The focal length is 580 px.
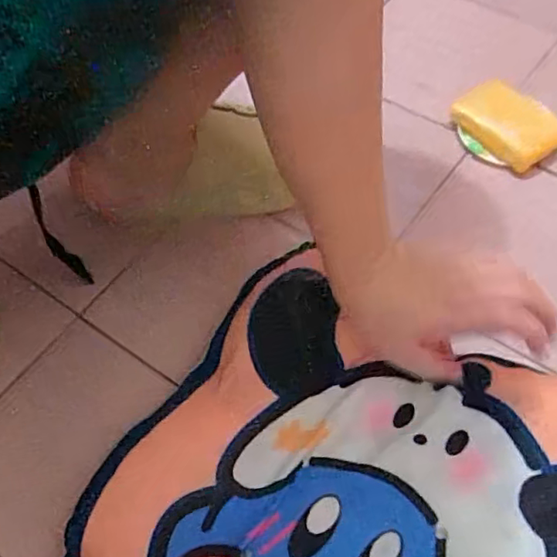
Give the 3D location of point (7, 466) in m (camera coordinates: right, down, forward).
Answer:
(-0.241, 0.167, 0.476)

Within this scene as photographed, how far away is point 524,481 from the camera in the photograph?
41.4cm

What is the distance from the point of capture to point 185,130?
55.7 centimetres

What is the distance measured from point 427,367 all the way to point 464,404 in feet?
0.161

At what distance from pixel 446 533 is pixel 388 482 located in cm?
5.6

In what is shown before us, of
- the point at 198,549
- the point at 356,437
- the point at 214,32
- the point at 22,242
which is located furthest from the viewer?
the point at 22,242

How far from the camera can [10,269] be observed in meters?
0.551

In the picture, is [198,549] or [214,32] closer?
[214,32]

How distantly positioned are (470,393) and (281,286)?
0.572 feet

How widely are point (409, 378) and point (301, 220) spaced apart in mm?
205

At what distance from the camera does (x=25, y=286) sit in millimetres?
552

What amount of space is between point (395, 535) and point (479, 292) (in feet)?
0.621

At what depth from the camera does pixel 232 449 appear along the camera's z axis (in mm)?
458

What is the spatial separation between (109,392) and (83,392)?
0.024m

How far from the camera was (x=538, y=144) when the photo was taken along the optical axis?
0.641 metres

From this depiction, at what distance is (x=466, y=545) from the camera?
40.0 centimetres

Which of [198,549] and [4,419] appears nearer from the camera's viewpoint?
[198,549]

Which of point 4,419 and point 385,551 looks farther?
point 4,419

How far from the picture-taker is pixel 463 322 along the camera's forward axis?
42.0 centimetres

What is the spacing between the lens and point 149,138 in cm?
55.2

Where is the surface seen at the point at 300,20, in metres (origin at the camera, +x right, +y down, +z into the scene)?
(0.010, -0.143, 0.372)

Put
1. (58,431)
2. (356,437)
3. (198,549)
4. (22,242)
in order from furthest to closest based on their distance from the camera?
(22,242)
(58,431)
(356,437)
(198,549)

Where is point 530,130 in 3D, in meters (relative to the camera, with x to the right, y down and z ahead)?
(0.252, -0.140, 0.645)
